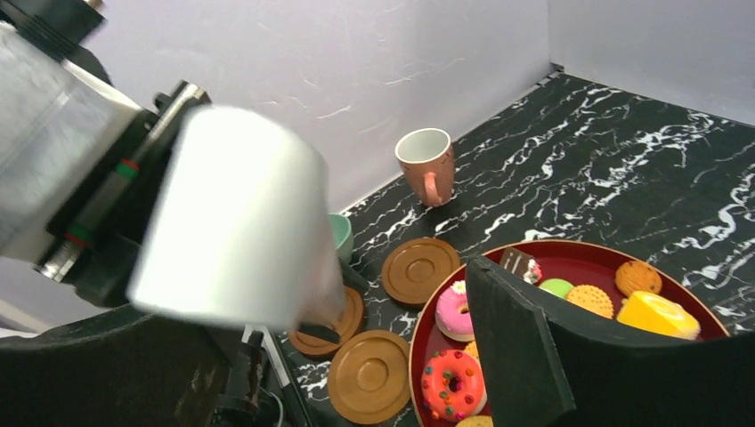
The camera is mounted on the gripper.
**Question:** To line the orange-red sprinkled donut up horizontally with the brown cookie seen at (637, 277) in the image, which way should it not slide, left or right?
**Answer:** Left

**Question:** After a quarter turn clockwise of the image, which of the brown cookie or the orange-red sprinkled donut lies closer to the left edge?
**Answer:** The orange-red sprinkled donut

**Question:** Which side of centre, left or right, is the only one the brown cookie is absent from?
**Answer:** Left

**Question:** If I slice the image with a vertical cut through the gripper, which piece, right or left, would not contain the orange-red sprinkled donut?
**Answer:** Left

